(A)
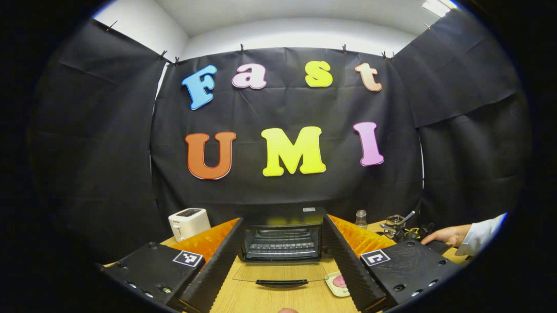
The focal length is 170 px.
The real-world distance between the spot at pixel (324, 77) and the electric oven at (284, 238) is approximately 109.6 centimetres.
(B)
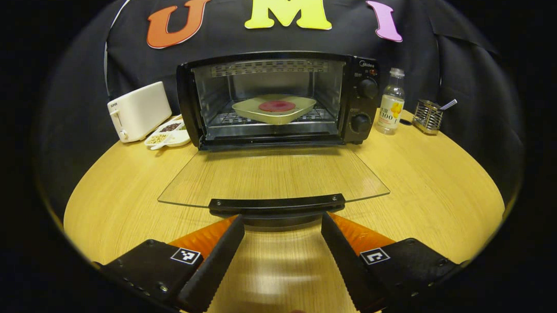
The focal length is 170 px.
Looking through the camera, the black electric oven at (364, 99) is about 23.2 centimetres away.
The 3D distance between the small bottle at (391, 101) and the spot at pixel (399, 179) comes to 22.3 centimetres.
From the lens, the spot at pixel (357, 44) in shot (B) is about 47.4 centimetres away.
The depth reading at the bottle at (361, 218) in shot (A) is 52.3 centimetres.
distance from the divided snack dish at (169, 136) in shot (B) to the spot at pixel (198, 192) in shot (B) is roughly 22.9 centimetres
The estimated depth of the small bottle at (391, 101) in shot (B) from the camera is 31.0 centimetres.
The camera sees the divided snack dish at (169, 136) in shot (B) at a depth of 34.7 centimetres.
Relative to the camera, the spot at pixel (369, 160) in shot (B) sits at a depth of 27.8 centimetres.
